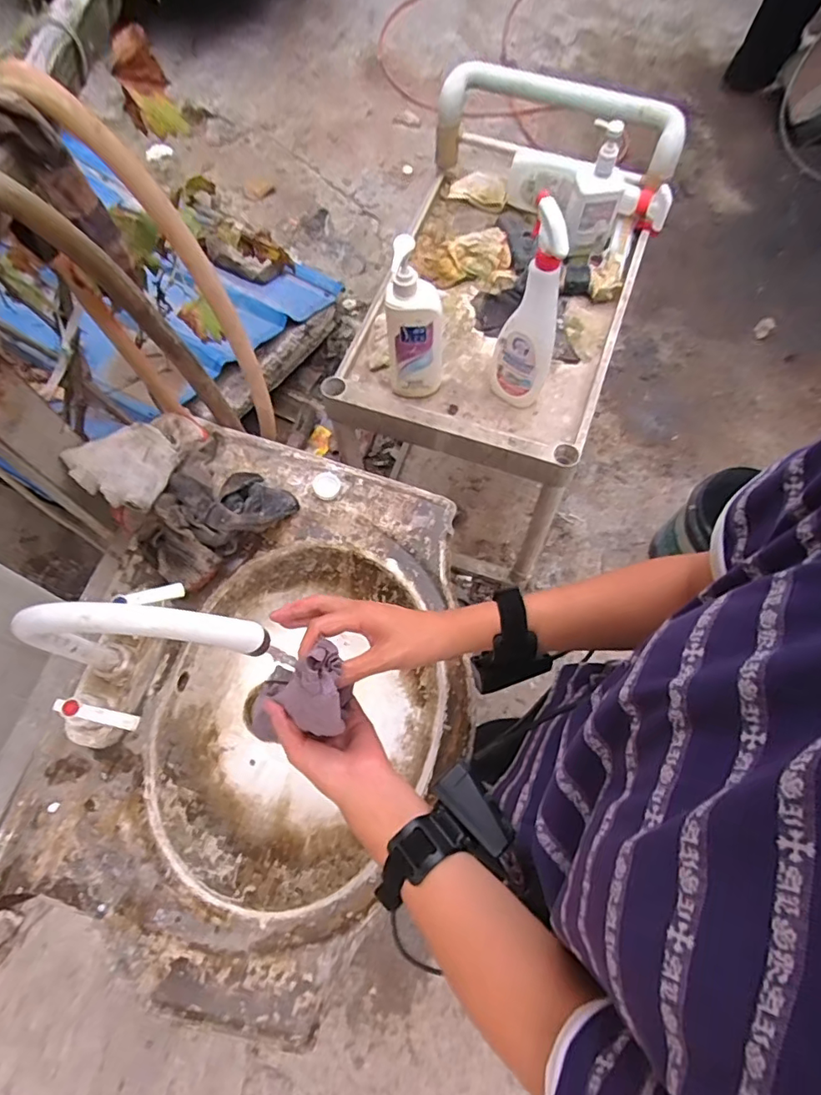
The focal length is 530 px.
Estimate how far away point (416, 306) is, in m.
0.78
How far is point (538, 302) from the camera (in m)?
0.74
